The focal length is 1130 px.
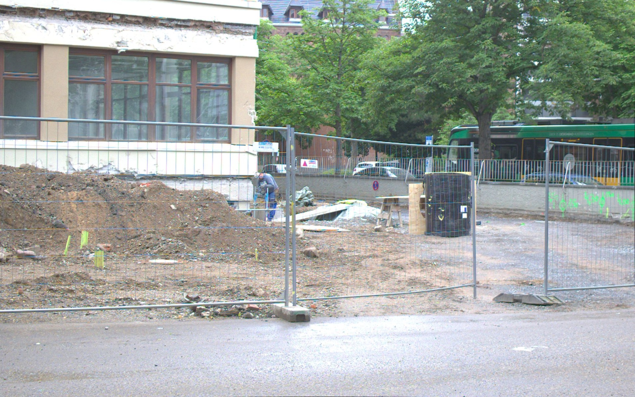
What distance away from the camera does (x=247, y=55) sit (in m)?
33.5

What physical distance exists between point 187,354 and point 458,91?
35.6 m

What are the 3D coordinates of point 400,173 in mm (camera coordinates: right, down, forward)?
(3225, -777, 42919)

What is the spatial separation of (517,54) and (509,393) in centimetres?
3586

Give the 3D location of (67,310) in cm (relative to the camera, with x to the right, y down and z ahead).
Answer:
(-254, 118, 1161)

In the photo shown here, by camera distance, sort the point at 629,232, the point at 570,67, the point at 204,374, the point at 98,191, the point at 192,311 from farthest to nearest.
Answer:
the point at 570,67 > the point at 629,232 > the point at 98,191 > the point at 192,311 > the point at 204,374

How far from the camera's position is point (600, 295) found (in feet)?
49.9

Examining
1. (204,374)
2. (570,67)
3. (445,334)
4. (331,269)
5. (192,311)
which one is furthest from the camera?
(570,67)

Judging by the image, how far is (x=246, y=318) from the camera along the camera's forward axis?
39.2 feet

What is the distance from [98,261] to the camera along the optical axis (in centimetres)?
1763

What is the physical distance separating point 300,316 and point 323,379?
9.69 feet

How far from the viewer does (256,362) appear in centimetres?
937

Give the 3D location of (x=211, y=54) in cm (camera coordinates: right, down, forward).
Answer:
(-303, -406, 3307)

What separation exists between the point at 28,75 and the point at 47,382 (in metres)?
23.0

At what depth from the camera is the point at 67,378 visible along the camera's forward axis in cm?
855

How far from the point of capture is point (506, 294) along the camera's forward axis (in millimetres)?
15573

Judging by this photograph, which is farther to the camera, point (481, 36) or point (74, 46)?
point (481, 36)

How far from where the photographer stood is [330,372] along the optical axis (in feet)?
29.7

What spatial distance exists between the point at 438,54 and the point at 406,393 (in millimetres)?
34573

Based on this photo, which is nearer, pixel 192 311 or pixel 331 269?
pixel 192 311

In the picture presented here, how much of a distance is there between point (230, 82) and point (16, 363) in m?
24.7

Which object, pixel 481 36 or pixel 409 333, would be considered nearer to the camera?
pixel 409 333

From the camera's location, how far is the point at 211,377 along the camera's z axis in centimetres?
866
